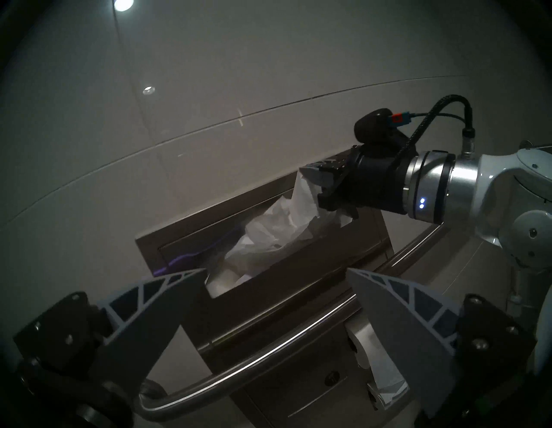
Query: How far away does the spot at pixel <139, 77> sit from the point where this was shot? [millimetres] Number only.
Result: 291
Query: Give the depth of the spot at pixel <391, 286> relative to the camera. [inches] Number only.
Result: 3.1
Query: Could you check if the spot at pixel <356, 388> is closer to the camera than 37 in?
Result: yes
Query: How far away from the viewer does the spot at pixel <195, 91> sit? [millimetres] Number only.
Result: 322
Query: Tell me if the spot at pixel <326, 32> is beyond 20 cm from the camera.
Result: yes
